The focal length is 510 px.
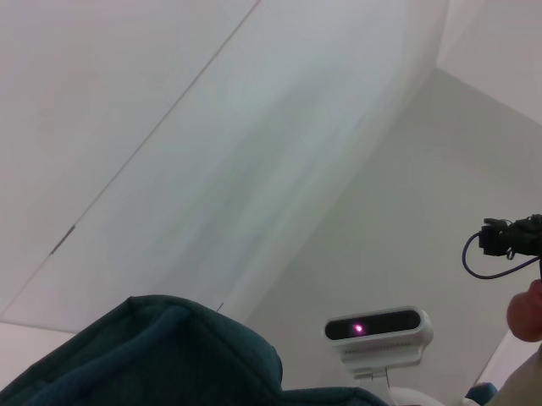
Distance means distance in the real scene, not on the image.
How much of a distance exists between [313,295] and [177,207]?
885 mm

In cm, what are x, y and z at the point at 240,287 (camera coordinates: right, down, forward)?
(-6.5, 21.0, 132.3)

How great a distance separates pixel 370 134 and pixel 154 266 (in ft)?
3.036

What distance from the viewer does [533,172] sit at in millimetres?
1696

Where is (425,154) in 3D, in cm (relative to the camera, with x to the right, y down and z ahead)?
(53.2, -17.1, 172.5)

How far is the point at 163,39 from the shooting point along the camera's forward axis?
570 millimetres

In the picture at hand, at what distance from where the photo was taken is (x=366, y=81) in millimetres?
1247

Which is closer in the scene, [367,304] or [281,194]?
[281,194]

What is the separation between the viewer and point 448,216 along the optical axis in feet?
5.536

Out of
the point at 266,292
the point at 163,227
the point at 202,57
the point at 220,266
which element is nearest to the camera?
the point at 202,57

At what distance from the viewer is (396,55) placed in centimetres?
133.4

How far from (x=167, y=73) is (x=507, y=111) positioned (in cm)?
146.5

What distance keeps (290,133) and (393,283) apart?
0.806 metres

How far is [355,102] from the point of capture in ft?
4.158

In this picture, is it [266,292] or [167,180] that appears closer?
[167,180]

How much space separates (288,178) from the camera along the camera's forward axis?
1175mm

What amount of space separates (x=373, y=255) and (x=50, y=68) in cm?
133.8

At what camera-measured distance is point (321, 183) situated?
4.670 ft

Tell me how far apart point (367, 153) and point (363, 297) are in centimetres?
46.2

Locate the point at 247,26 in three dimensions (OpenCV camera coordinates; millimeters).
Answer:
(-24, -240, 693)

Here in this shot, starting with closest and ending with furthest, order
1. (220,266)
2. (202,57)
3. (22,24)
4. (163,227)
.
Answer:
1. (22,24)
2. (202,57)
3. (163,227)
4. (220,266)

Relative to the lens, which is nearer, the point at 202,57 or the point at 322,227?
the point at 202,57

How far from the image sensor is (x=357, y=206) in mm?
1691
